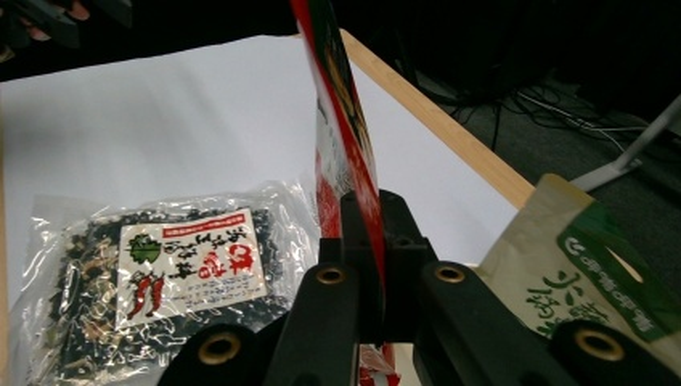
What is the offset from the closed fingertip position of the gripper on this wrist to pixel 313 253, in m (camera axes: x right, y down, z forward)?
(-0.035, 0.054, 0.239)

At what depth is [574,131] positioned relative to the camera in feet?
5.53

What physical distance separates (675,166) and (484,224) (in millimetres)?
1795

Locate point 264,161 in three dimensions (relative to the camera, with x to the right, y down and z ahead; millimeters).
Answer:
(-95, -39, 438)

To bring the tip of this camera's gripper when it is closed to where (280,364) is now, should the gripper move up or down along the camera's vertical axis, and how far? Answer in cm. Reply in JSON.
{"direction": "down", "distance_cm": 1.8}

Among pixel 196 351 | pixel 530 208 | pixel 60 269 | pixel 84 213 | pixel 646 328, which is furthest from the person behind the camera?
pixel 84 213

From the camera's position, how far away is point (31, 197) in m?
0.38

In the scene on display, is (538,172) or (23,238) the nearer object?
(23,238)

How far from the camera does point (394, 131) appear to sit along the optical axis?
0.50 metres

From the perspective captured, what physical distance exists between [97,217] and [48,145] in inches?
6.57

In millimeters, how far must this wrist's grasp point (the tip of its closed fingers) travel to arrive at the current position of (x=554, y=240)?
188

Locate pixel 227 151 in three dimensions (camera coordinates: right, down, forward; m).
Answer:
(-0.143, -0.052, 0.444)

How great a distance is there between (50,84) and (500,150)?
1539 mm

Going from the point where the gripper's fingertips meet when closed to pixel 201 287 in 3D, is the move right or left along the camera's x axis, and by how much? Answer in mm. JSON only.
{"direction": "left", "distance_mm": 129}

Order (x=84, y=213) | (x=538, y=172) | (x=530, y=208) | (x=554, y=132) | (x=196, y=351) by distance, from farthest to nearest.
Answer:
(x=554, y=132), (x=538, y=172), (x=84, y=213), (x=530, y=208), (x=196, y=351)

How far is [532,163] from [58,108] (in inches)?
63.15

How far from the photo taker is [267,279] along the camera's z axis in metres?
0.32

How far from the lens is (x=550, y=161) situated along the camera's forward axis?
1.53 meters

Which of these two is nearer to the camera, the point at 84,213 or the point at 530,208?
the point at 530,208

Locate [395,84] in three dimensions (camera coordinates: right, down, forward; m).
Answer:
(0.096, -0.185, 0.597)

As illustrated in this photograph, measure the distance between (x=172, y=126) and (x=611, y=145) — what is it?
6.289ft

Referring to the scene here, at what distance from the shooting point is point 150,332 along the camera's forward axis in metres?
0.28

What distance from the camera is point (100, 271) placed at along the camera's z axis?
302 millimetres

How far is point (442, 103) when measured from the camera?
1719mm

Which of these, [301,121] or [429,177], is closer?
[429,177]

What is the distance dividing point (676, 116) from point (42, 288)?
181.3 cm

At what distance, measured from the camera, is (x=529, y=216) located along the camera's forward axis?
0.811 feet
